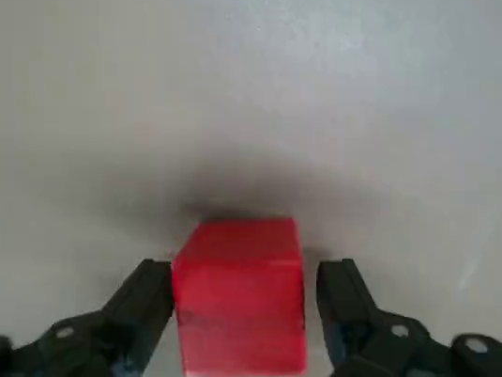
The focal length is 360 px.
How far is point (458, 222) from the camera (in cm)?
17.8
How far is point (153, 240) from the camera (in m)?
0.180
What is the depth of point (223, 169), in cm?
17.6
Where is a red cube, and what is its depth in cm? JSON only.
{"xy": [238, 294], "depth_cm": 12.8}
